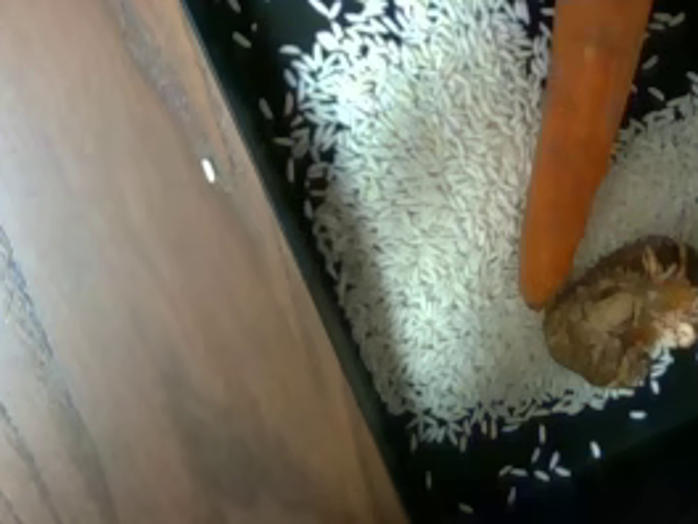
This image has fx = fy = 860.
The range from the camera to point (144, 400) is 11 inches.
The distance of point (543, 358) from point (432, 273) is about 2 inches.
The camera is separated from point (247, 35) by 10 inches.
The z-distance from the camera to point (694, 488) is 11 inches.
